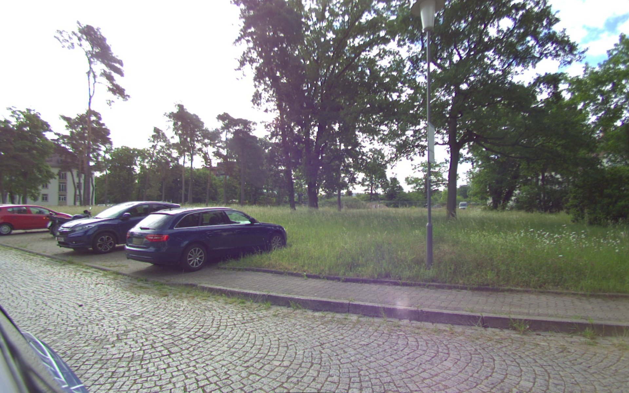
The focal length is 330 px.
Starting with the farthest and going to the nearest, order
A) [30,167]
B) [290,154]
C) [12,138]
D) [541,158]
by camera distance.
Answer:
[30,167], [12,138], [290,154], [541,158]

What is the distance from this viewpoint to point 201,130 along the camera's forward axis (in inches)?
2694

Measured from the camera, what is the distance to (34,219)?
17.0 meters

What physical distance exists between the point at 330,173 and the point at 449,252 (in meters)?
26.3

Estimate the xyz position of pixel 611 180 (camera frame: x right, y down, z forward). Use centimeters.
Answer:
(1816, -89, 1963)

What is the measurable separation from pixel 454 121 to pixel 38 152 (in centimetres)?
7252

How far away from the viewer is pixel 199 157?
69.0m

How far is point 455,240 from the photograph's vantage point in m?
7.69

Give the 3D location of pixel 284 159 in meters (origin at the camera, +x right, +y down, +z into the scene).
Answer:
(-2.30, -3.09, 29.47)

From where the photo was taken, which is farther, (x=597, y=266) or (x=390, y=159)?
(x=390, y=159)

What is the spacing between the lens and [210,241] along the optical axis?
7827mm

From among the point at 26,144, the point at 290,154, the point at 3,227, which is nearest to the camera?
the point at 3,227

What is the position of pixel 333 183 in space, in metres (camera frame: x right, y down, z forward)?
(2.53, -1.22, 35.09)

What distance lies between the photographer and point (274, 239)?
31.7 feet

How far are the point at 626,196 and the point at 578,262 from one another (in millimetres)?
17765

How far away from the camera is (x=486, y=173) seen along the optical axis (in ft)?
144

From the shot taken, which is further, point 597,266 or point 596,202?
point 596,202

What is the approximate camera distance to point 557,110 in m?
20.2

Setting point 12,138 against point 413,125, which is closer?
point 413,125

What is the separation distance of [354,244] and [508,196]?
46030 mm

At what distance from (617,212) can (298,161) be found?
2185 centimetres

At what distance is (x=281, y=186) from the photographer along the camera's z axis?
29.0 metres

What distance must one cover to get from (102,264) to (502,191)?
47128 millimetres
